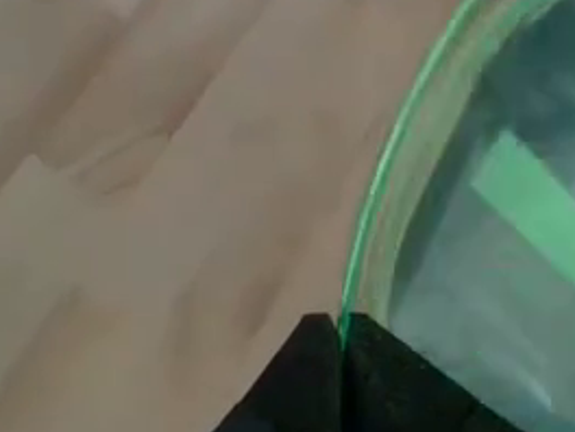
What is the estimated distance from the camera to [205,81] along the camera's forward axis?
0.360 m

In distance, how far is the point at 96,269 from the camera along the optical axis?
12.40 inches

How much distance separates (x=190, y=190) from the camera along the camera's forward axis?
1.142 feet

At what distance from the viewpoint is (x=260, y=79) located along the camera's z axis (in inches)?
15.02

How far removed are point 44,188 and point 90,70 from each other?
59mm

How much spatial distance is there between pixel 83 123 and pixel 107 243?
0.055m

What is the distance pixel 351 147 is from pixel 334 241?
0.058 metres

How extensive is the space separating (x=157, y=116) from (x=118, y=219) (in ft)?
0.179

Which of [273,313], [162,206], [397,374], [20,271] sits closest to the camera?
[397,374]

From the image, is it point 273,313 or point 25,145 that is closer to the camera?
point 25,145

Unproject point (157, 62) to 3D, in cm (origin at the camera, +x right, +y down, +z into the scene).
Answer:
(-6.3, -7.5, 34.5)

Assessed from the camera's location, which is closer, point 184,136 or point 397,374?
point 397,374

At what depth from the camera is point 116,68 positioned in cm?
33.1

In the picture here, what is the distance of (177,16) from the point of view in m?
0.354

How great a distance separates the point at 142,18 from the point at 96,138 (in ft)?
0.216

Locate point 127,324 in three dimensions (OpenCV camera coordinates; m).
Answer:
(-0.073, 0.049, 0.321)

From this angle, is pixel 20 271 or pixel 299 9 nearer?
pixel 20 271

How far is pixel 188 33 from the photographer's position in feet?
1.170

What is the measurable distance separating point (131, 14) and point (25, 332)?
0.157 m

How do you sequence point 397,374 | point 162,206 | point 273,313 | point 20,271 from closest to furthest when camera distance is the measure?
point 397,374
point 20,271
point 162,206
point 273,313

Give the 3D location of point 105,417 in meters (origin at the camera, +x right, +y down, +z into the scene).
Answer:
(-0.081, 0.089, 0.310)

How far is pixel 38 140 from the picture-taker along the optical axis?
0.305 meters

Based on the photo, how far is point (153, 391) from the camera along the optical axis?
32.5 cm
